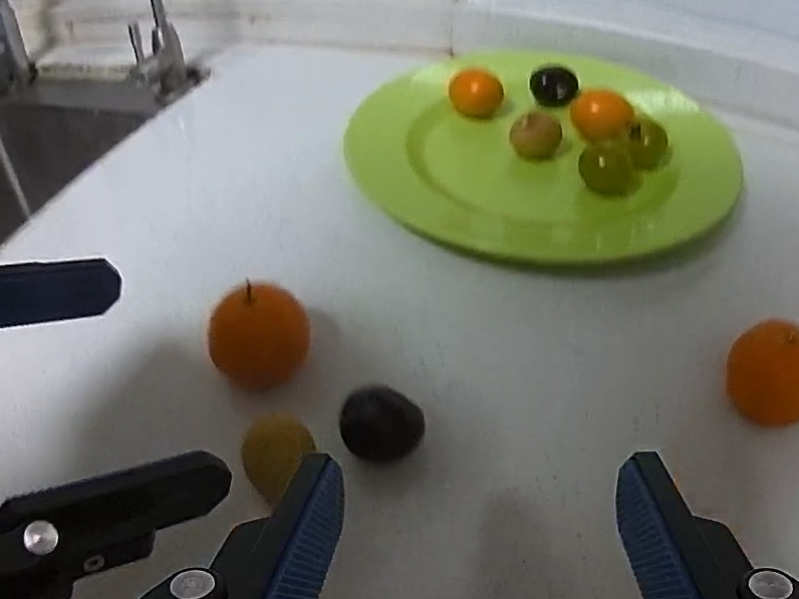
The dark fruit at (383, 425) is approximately 2.8 centimetres in width.
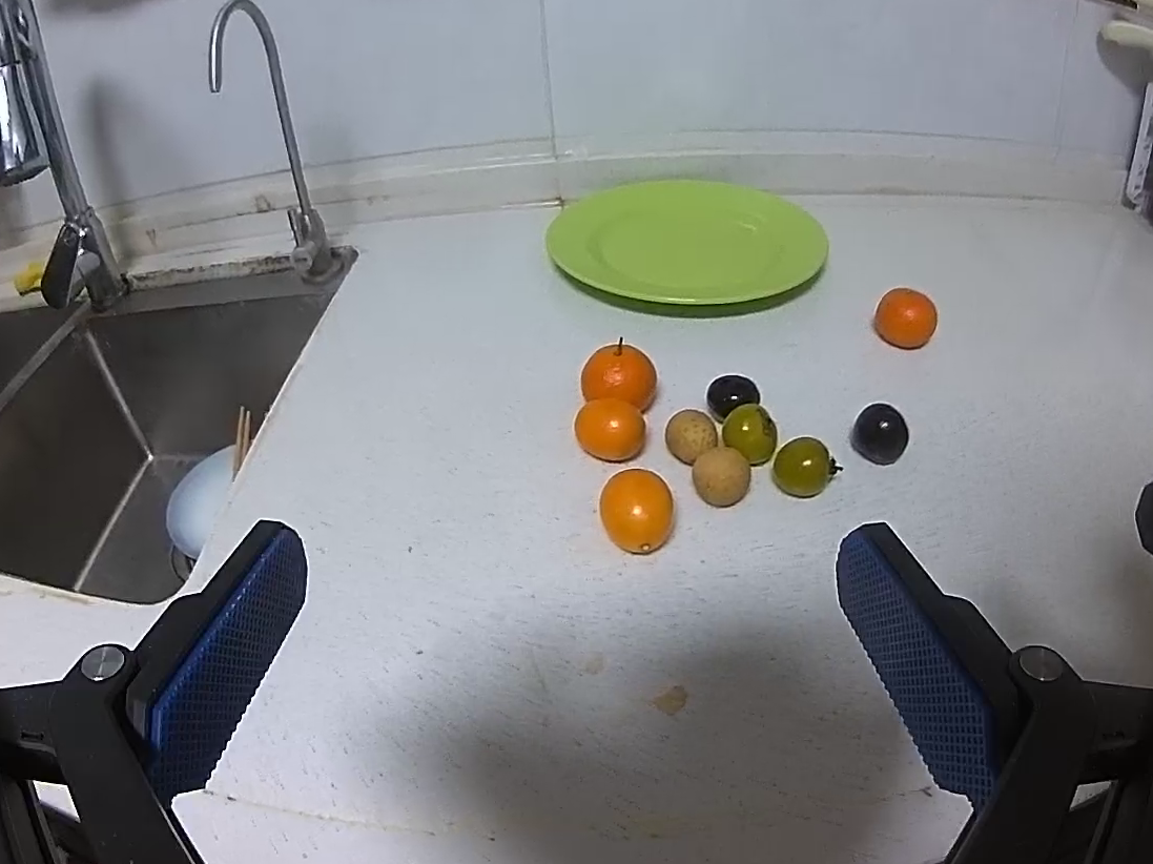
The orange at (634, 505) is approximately 3.1 centimetres in width.
